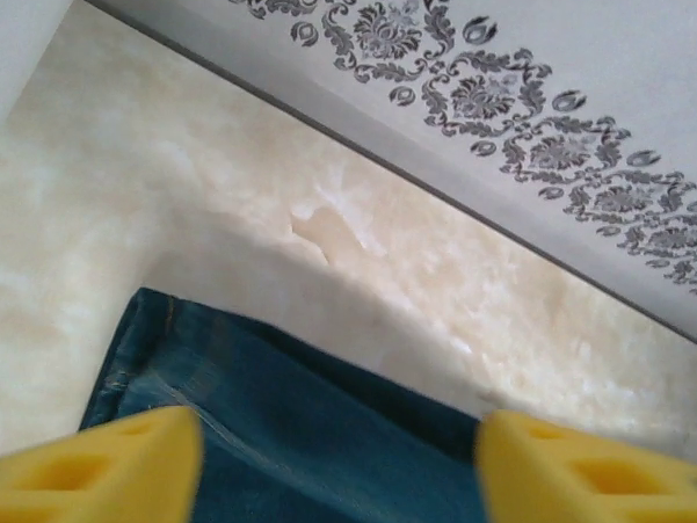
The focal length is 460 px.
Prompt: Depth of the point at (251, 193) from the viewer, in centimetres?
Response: 23.8 centimetres.

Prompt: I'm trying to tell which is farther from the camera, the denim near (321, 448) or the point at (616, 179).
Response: The point at (616, 179).

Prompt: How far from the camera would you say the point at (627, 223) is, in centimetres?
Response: 30.1 centimetres.

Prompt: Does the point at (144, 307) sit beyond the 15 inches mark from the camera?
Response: No.

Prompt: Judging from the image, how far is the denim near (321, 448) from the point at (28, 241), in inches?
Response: 6.4 inches.

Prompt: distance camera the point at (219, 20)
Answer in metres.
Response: 0.221 metres.

